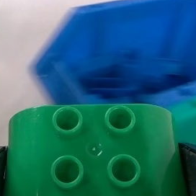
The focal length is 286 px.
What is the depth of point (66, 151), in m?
0.090
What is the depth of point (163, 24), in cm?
26.9
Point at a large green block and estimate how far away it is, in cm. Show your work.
Pixel: (93, 156)
Opposite edges: (7, 159), (177, 156)
Size in pixels = √((177 - 7)² + (159 - 156)²) = 170 px
Physical size ≈ 5.7 cm
Distance from the camera = focal length · physical size / size in pixels = 286 · 5.7 / 170 = 9.6 cm
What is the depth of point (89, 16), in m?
0.228
